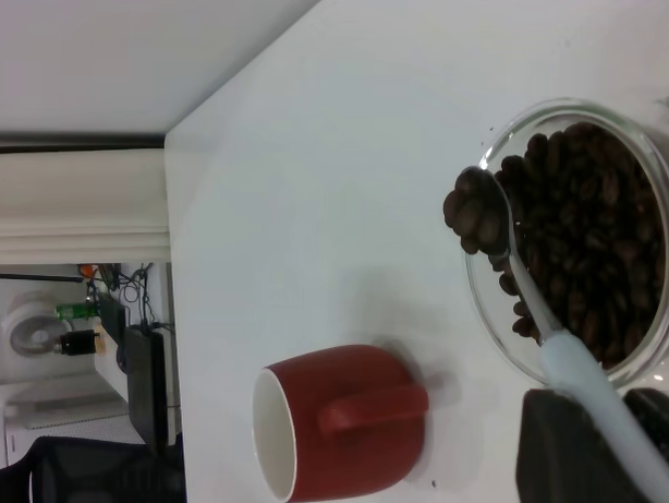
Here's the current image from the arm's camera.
**Question:** Pixel column 19, row 208: more than 70 cm from the lens or not? (Y/N)
**Answer:** Y.

**Question:** What distance is there between pixel column 159, row 36 and pixel column 611, row 150?
**Answer:** 51.7 cm.

**Question:** When you look at this picture and think about how far things are from the camera, which would you say is nearer, pixel column 44, row 321 or pixel column 159, row 36?
**Answer:** Pixel column 159, row 36.

